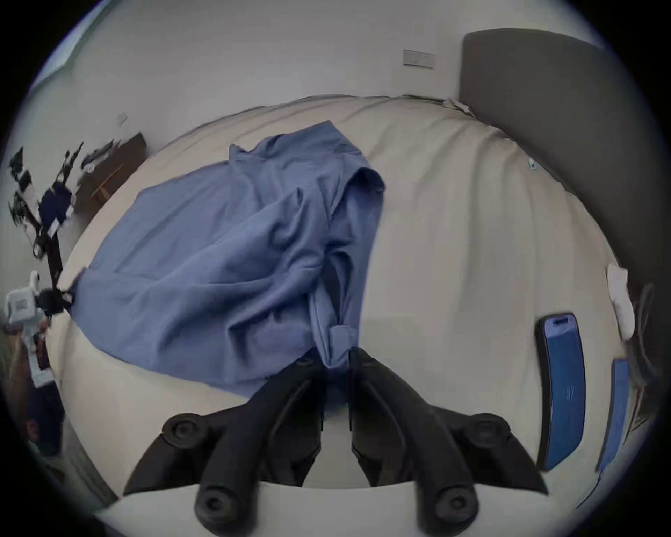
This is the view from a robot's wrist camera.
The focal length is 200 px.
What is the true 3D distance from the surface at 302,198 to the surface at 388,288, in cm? ~12 centimetres
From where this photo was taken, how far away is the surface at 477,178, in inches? ~9 inches
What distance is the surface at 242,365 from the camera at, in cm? ~13 centimetres
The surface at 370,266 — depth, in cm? ~16 centimetres
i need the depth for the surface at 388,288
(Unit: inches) ~6 inches
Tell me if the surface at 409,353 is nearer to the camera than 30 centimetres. Yes
